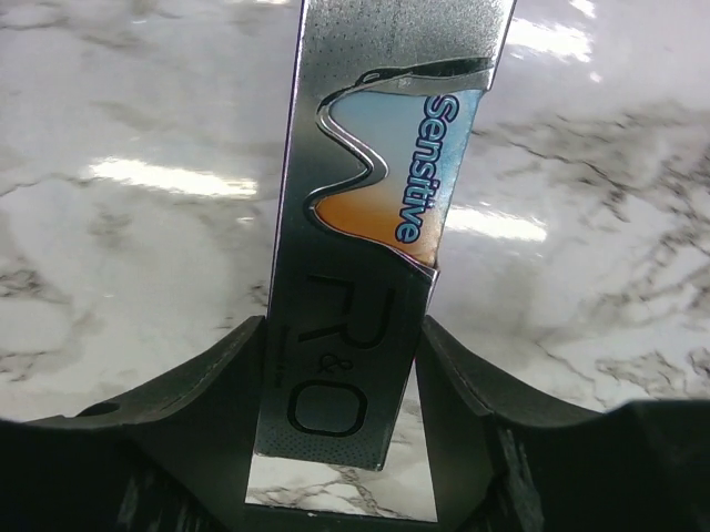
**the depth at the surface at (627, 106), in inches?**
5.7 inches.

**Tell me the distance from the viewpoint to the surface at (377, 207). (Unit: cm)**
11.7 centimetres.

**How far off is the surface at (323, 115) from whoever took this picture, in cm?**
10.8 centimetres.

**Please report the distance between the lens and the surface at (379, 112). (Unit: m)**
0.107 metres.

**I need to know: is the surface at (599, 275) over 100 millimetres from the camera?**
Yes.

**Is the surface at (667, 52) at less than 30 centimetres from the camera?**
Yes.

